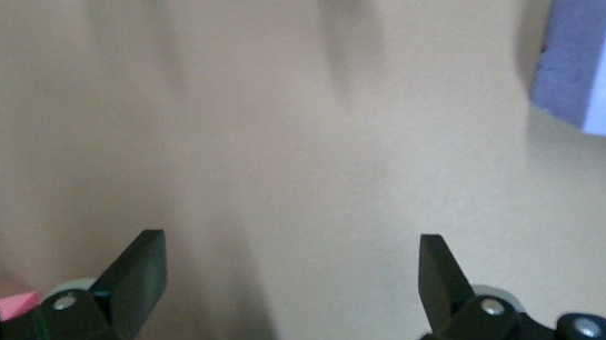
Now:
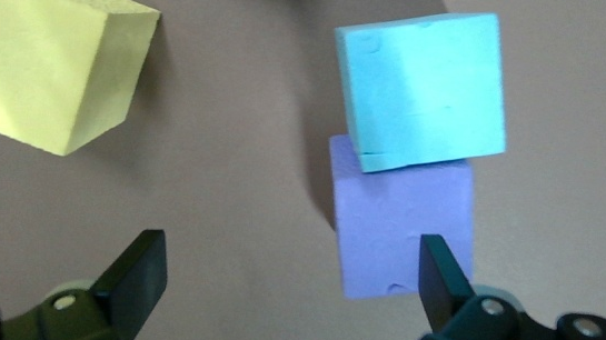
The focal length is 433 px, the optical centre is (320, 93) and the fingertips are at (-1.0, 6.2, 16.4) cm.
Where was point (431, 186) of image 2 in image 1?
out of view
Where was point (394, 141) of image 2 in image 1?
out of view
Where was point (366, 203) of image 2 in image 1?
out of view
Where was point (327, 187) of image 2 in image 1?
[533, 53]
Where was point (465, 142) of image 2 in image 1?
out of view
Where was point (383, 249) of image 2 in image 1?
out of view
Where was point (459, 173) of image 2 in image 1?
out of view
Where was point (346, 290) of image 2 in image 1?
[586, 125]
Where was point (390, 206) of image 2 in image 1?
out of view
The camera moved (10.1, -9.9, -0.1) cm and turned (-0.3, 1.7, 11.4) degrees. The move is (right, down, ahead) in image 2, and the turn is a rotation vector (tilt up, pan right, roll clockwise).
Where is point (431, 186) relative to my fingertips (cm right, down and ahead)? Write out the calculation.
In image 1: out of view, so can't triangulate
Depth by eye ≈ 18.3 cm
Right of the camera = (x - centre x) · depth / focal length = (431 - 320) · 18.3 / 433 = 4.7 cm
Down from the camera = (y - centre y) · depth / focal length = (186 - 93) · 18.3 / 433 = 3.9 cm
From the fingertips = (right, down, depth) - fingertips = (4.7, 3.9, 18.3) - (-1.0, 6.2, 16.4) = (5.7, -2.3, 1.9) cm
Between the fingers? no
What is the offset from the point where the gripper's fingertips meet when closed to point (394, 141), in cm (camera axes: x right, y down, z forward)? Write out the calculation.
In image 1: out of view, so can't triangulate
Depth by eye ≈ 17.7 cm
Right of the camera = (x - centre x) · depth / focal length = (394 - 320) · 17.7 / 433 = 3.0 cm
Down from the camera = (y - centre y) · depth / focal length = (141 - 93) · 17.7 / 433 = 2.0 cm
From the fingertips = (right, down, depth) - fingertips = (3.0, 2.0, 17.7) - (-1.0, 6.2, 16.4) = (4.0, -4.2, 1.3) cm
Between the fingers? no
